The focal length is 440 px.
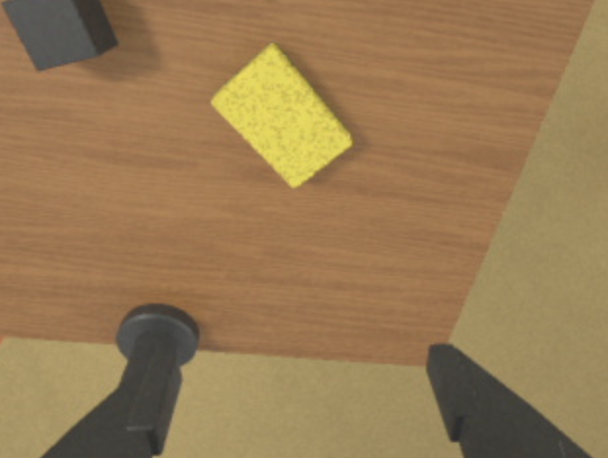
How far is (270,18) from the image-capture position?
1.143 feet

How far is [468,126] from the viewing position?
402mm

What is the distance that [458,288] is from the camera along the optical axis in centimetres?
50.7

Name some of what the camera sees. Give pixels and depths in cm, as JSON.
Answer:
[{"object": "sponge", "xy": [282, 116], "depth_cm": 36.4}, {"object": "cube", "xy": [61, 24], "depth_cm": 30.4}]

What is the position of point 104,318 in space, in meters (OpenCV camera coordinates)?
(-0.225, 0.100, 0.513)

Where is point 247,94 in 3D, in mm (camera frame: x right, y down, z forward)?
(-45, -108, 354)

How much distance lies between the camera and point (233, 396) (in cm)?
201.1

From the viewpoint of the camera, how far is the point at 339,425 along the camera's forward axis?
2154mm

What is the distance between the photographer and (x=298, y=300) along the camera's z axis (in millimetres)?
508

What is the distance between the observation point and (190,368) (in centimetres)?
190.7

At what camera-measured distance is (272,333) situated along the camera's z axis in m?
0.535
